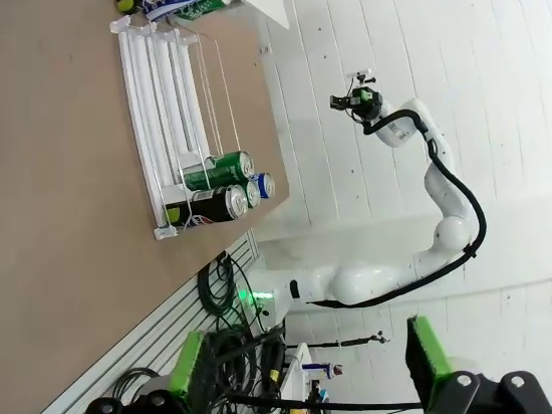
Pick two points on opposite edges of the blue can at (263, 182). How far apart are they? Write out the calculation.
Physical size ≈ 5.1 cm
Edge pixels: (258, 173), (271, 195)
Size in the image = √((271 − 258)² + (195 − 173)²) = 26 px
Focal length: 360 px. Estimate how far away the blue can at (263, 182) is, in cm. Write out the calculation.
Depth = focal length × physical size / size in the image = 360 × 5.1 / 26 = 70.6 cm
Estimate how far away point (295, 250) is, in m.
2.407
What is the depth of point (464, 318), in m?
2.431
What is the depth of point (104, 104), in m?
0.465
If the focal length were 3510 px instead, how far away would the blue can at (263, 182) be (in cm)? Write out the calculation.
Depth = focal length × physical size / size in the image = 3510 × 5.1 / 26 = 688.5 cm
